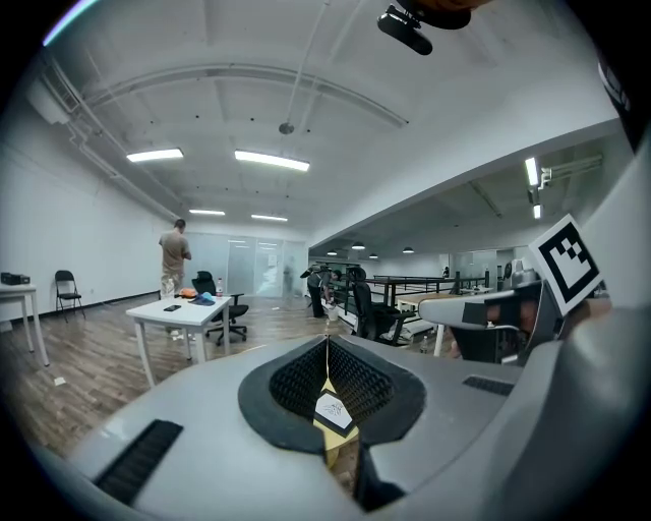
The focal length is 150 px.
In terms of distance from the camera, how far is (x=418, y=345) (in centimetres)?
204.2

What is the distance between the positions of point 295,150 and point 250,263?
434.8 centimetres

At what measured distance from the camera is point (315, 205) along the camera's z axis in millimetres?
5867

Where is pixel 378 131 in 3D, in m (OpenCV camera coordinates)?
(0.968, -2.390, 2.296)

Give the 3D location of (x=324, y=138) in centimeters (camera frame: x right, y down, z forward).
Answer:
(-4.0, -242.3, 261.4)

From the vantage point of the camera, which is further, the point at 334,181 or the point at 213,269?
the point at 213,269

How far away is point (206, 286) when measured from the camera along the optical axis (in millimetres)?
2104

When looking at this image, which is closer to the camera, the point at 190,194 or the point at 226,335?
the point at 226,335

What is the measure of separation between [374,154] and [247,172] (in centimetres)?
333.4

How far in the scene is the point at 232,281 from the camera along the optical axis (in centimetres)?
530.7

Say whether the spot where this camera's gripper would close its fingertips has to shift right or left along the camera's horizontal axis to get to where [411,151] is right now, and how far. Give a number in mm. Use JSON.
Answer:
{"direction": "right", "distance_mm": 1228}

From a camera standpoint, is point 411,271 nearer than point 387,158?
No

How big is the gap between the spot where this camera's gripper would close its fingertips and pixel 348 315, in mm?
3562

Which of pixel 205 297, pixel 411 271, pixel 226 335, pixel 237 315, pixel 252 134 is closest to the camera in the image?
pixel 205 297

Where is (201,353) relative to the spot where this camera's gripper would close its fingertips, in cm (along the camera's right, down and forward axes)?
(-84.1, 57.4, 64.9)

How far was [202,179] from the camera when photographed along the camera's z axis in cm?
368.3

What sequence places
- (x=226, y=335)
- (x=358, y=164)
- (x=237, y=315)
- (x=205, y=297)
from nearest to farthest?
1. (x=205, y=297)
2. (x=226, y=335)
3. (x=237, y=315)
4. (x=358, y=164)

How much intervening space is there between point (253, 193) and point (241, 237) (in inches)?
69.35

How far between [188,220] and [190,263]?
5.582 ft

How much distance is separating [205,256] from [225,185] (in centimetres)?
276.3

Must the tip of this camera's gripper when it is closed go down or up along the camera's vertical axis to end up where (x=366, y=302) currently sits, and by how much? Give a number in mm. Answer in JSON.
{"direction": "down", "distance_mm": 355}

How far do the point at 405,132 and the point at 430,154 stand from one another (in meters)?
0.725

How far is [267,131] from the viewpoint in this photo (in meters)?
2.358

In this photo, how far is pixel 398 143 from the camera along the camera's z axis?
2026 millimetres

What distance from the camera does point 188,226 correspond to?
4.743 meters

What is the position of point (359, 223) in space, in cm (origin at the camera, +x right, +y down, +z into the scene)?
(68.8, -76.7, 315.4)

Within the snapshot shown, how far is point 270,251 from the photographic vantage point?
5.912 meters
